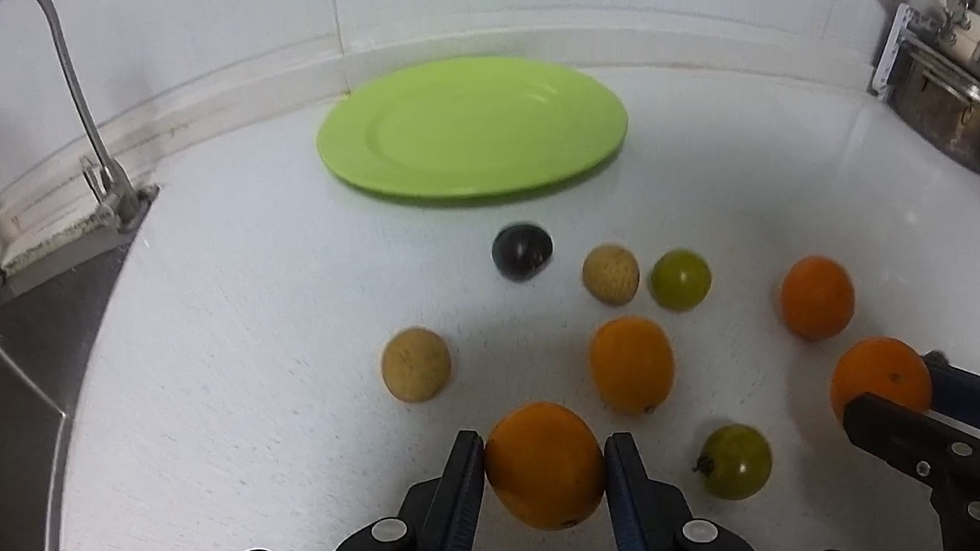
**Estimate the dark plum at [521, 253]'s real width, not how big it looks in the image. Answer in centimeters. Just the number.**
2.8

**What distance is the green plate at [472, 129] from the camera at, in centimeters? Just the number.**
30.2

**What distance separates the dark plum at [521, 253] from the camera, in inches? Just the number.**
8.0

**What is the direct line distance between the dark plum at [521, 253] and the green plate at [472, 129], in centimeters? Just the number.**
15.1

